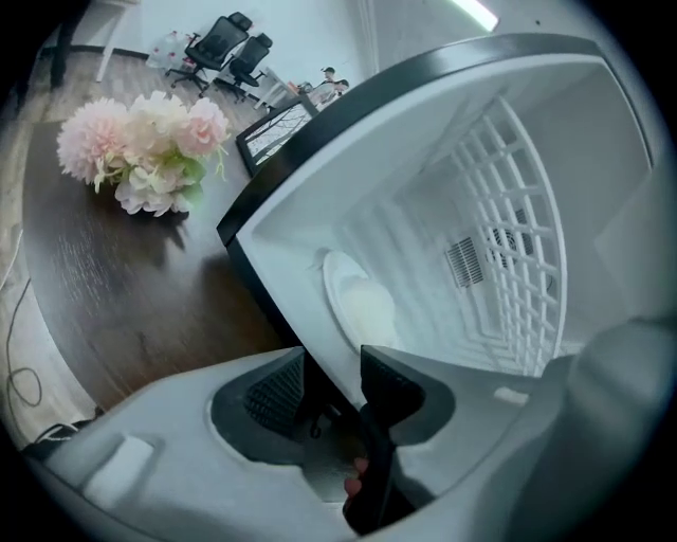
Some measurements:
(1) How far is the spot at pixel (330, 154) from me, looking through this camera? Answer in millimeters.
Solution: About 75 mm
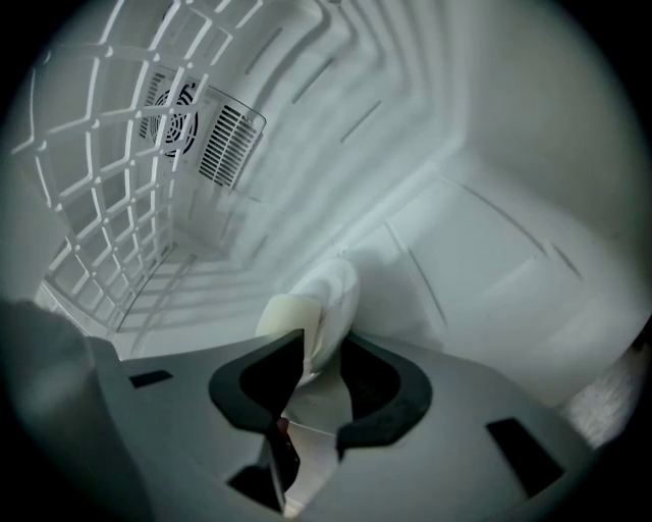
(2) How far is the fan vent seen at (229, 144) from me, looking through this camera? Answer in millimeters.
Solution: About 129 mm
